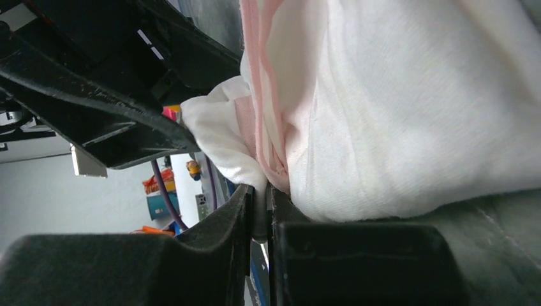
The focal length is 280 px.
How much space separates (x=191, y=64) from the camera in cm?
18.6

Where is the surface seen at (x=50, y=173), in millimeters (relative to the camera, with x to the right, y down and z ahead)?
(-2362, 232, 2875)

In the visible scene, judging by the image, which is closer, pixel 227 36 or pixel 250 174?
pixel 250 174

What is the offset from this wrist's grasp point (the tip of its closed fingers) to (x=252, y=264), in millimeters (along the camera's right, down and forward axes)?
(-17, 97, 135)

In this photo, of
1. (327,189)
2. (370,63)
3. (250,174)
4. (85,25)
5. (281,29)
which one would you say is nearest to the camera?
(370,63)

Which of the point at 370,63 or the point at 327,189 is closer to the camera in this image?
the point at 370,63

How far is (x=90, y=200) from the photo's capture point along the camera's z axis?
2878mm

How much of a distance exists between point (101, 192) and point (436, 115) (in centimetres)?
346.1

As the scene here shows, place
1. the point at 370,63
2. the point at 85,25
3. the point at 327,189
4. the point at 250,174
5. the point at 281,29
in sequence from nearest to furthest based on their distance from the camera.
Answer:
the point at 370,63
the point at 327,189
the point at 281,29
the point at 250,174
the point at 85,25

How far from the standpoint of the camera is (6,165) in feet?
9.25

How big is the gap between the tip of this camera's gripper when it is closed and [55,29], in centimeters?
14.9

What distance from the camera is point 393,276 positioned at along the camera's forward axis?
31 millimetres

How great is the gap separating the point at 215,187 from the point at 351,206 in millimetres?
400

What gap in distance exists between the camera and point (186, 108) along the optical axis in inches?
5.64

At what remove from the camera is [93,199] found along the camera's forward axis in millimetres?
2884

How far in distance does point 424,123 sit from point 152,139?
147 mm

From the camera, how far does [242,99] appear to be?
14.6cm

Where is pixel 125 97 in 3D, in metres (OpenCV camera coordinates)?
(-0.076, -0.027, 0.139)

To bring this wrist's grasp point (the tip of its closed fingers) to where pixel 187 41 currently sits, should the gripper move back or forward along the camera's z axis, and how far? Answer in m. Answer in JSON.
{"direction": "forward", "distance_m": 0.022}

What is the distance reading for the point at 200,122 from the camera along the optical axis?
14.0 cm

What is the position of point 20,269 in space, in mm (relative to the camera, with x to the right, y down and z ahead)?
(-29, 13, 31)

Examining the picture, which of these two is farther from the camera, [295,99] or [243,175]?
[243,175]

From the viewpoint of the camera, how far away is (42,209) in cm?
276.9

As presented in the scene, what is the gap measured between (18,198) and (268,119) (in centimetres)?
372.9

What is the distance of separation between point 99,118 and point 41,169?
11.778 feet

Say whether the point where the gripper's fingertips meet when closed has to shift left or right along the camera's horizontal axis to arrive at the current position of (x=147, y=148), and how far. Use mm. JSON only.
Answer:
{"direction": "left", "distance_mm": 72}

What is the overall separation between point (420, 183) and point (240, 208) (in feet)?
0.23
